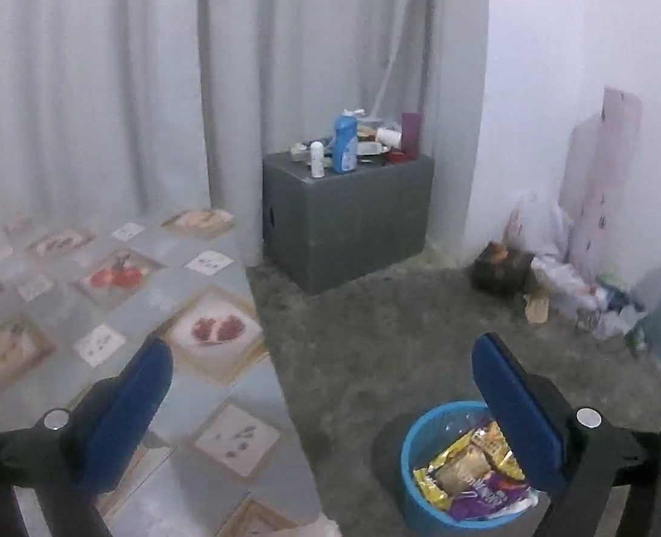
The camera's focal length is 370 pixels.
1. Is the surface at (174, 96) at less than 200 cm from the camera? (Y/N)
Y
2. Estimate the distance between the camera and the surface at (138, 334).
Approx. 35.9 cm
3. Depth of the surface at (390, 380) from the viewer?
Approx. 90.6 cm
